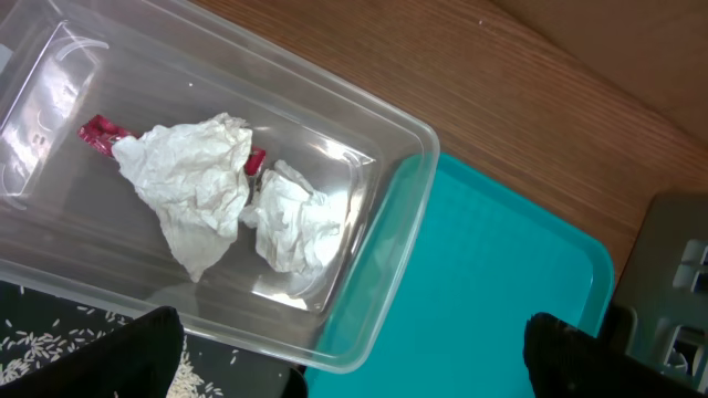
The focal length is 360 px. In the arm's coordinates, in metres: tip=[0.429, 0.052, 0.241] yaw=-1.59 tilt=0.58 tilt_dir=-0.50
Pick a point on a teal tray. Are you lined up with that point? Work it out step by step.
Teal tray: at (505, 264)
Where the gripper would land: (278, 253)
Gap right in the picture ~ 0.250 m
Gap up in the picture ~ -0.020 m
Picture right, in the arm's axes = (cos(yaw), sin(yaw)) = (cos(-1.59), sin(-1.59)) = (-0.019, -1.000)
Picture up, in the arm's axes = (-sin(yaw), cos(yaw)) = (1.000, -0.019)
Move = gap right * picture right + gap up * picture up = 0.250 * (-0.019, -1.000) + (-0.020) * (1.000, -0.019) = (-0.025, -0.250) m
Target = tip + move = (0.429, 0.052) + (-0.025, -0.250) = (0.404, -0.198) m
Length of the move = sqrt((-0.025)**2 + (-0.250)**2) = 0.251 m
Lined up (within 0.02 m)? 0.251 >= 0.02, so no
